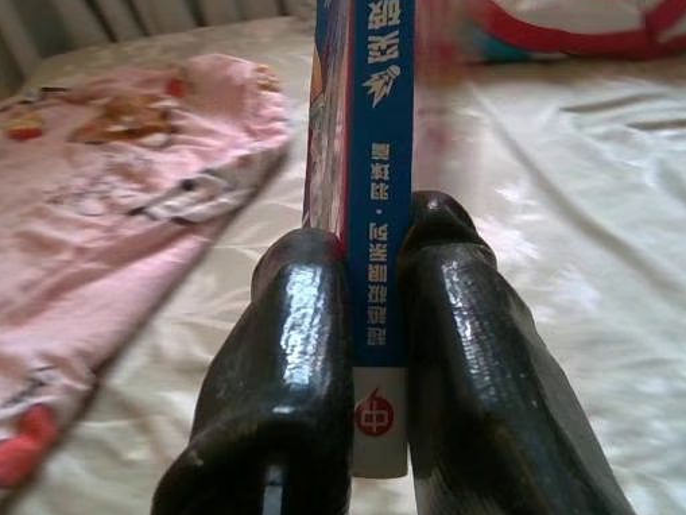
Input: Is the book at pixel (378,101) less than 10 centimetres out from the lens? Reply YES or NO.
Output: YES.
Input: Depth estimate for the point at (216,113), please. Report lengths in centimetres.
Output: 91.2 centimetres.
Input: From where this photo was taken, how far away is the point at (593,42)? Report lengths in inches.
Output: 34.7 inches.
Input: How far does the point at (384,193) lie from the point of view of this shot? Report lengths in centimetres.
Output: 8.1 centimetres.
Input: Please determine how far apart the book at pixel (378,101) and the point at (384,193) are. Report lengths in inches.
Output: 0.6 inches.
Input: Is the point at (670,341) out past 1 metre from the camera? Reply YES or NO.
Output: NO.
